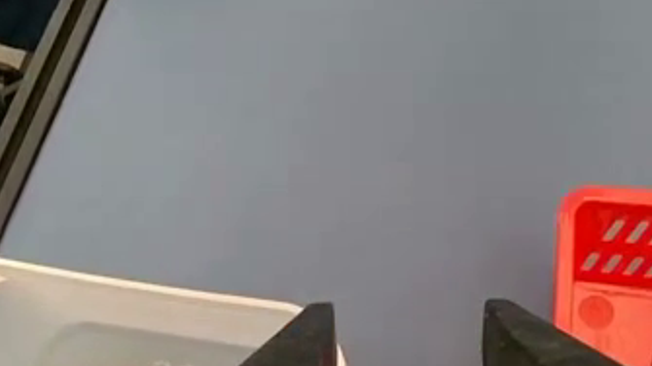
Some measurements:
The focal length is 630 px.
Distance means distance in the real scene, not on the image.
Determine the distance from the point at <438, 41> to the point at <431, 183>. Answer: I'd say 6.2 cm.
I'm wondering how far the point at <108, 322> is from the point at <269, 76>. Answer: Just about 11.5 cm.
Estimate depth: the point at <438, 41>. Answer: Estimated at 26.2 cm.
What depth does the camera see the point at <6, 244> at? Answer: It's about 25.1 cm away.
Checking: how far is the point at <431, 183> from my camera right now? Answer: 24.0 cm or so.
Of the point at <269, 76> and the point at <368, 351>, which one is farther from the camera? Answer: The point at <269, 76> is the farther one.
